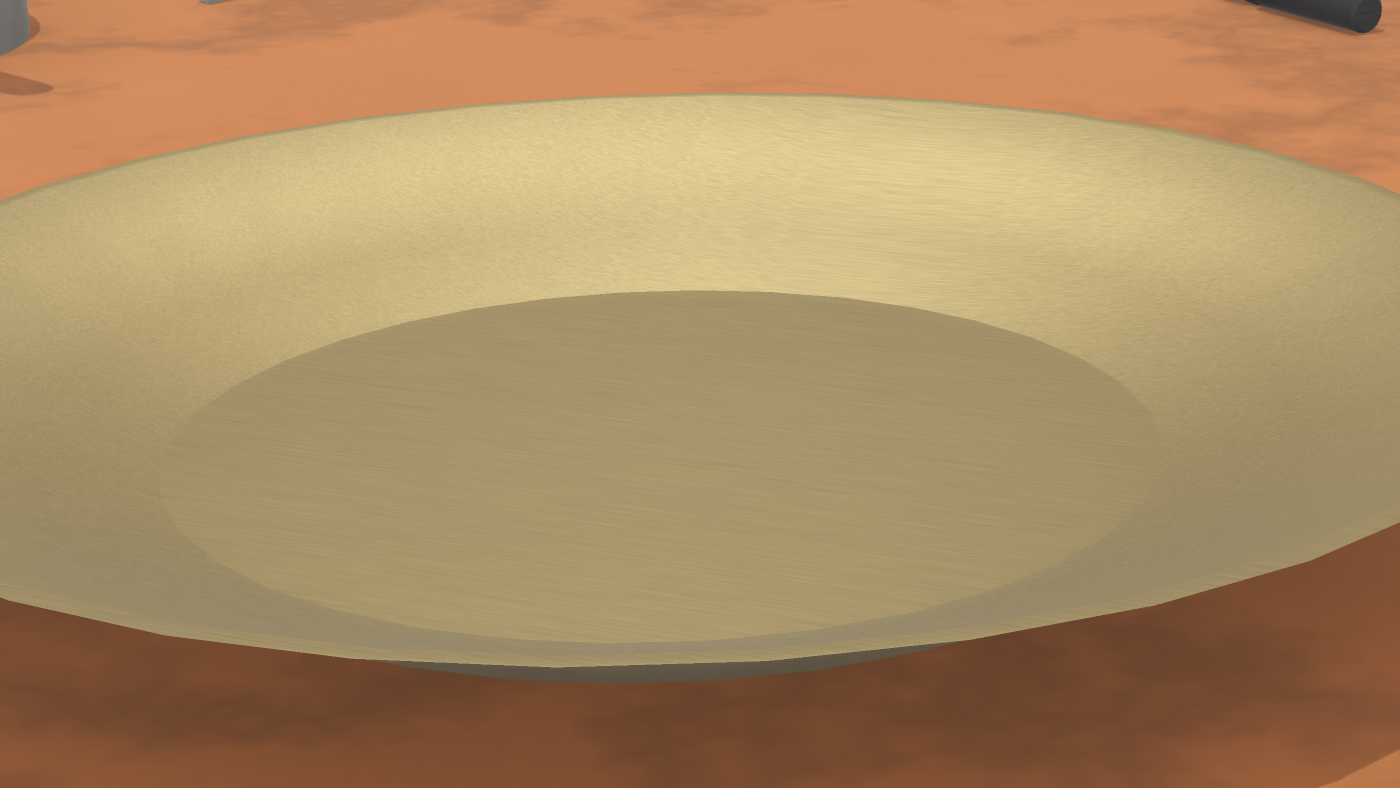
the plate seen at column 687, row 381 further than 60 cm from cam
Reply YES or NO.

NO

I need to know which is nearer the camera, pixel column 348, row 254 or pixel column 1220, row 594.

pixel column 1220, row 594

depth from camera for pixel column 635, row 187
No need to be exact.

52 cm

